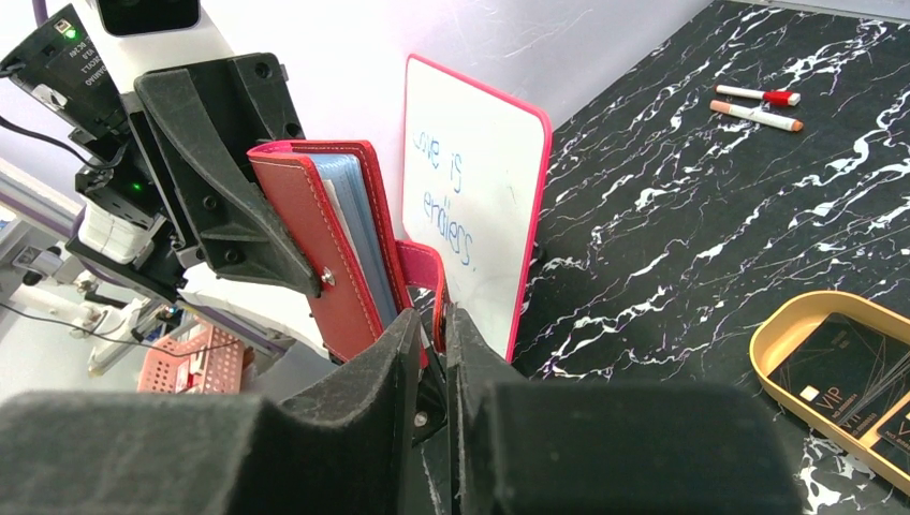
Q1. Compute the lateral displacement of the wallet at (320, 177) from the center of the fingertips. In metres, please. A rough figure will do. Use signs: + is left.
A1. 0.04

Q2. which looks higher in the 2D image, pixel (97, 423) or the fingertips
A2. The fingertips.

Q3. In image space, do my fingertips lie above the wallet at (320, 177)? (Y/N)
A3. N.

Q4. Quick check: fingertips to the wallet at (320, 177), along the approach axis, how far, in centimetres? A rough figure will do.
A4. 4

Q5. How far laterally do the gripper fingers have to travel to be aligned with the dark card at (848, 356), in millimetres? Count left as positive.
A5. -327

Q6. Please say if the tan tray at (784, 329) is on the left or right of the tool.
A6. right

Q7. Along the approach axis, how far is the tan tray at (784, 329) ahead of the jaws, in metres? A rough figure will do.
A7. 0.13

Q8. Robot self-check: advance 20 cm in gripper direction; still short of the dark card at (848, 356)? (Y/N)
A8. N.

